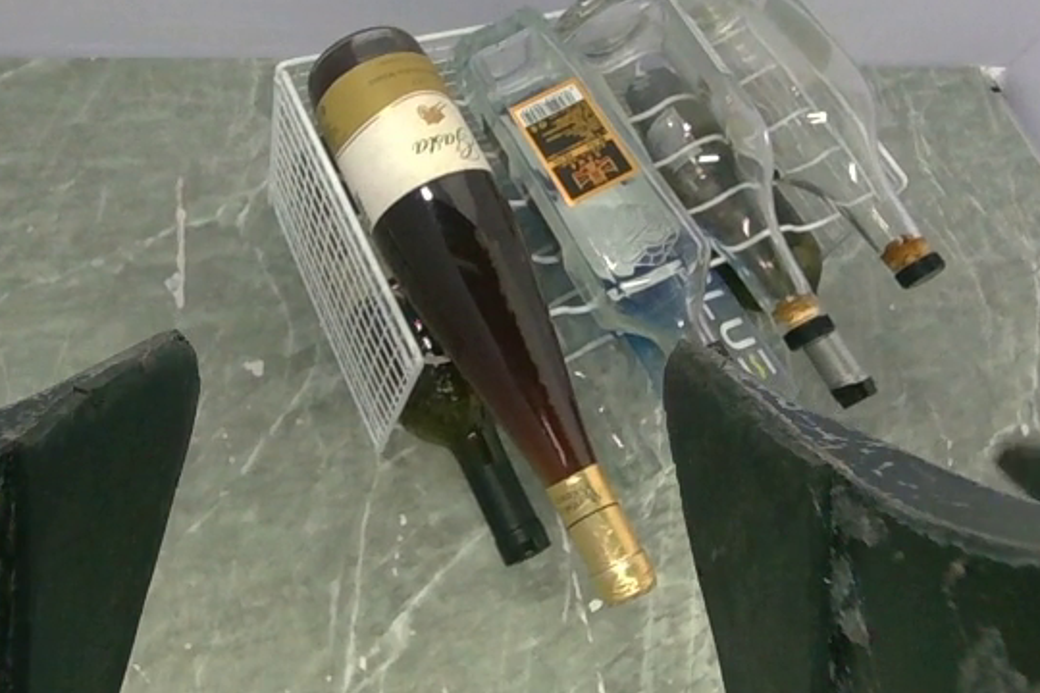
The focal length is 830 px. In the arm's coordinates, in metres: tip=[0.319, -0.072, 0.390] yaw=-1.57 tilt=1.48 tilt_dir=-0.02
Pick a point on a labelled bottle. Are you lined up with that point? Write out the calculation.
Labelled bottle: at (399, 137)
Spot straight below the gripper: (292, 651)
Gap right in the image ≈ 0.015 m
Gap up in the image ≈ 0.221 m
Image right, in the arm's axes = (cos(yaw), sin(yaw)) = (cos(-1.57), sin(-1.57)) = (0.001, -1.000)
Image up, in the arm's axes = (-sin(yaw), cos(yaw)) = (1.000, 0.001)
Move = gap right × image right + gap up × image up = 0.015 × (0.001, -1.000) + 0.221 × (1.000, 0.001) = (0.221, -0.015) m
Target = tip + move = (0.319, -0.072) + (0.221, -0.015) = (0.540, -0.087) m
Length of the move = √(0.221² + (-0.015)²) = 0.222 m
Lined up (within 0.02 m)? 0.222 ≥ 0.02, so no
